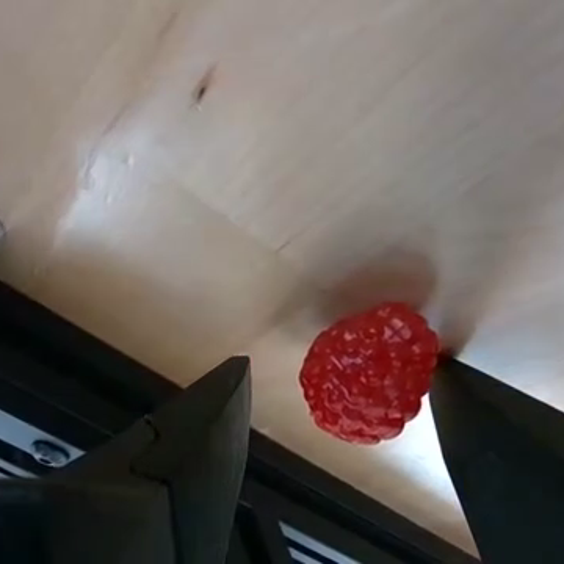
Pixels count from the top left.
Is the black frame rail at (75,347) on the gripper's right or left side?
left
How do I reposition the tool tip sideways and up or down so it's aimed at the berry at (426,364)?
right: 1.7 cm and up: 1.0 cm
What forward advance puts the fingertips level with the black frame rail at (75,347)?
roughly 0.8 cm
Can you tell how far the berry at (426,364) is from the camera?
roughly 9.4 cm
